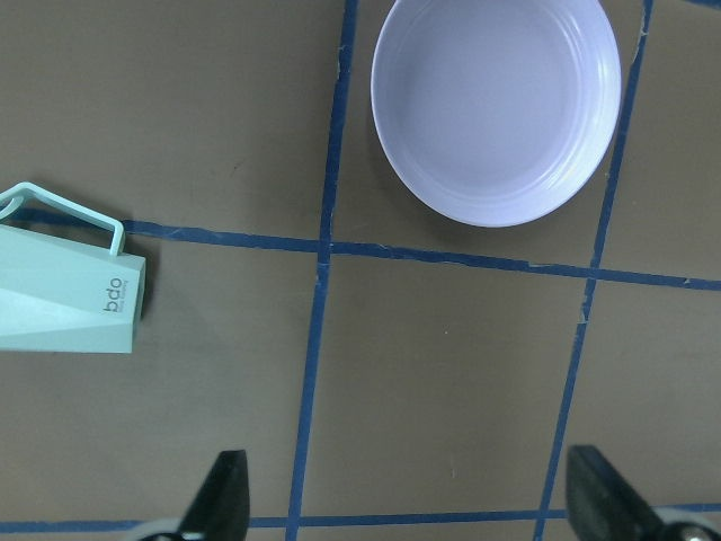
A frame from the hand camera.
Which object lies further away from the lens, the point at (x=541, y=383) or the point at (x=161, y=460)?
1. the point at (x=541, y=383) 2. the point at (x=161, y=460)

1

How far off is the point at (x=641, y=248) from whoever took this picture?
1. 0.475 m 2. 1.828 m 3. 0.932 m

1

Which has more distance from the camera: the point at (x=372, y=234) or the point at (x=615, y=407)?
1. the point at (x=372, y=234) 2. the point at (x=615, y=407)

2

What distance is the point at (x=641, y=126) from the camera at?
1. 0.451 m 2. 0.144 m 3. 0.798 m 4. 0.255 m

1

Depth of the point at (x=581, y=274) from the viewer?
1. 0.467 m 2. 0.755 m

1

